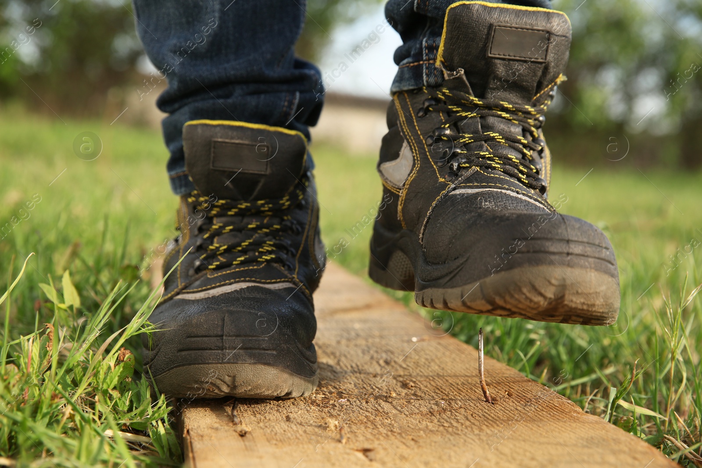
Relative to the boot sole at (x=514, y=291), how far back does pixel (x=157, y=349) sit? Use m. 0.060
I want to know how far the boot tongue at (x=243, y=159) is from the camera. Use m. 0.518
Can you tell how far pixel (x=203, y=204) is from the camera? Use m. 0.530
Tell me the distance from the camera to the leather patch on boot at (x=239, y=156). Use m. 0.517
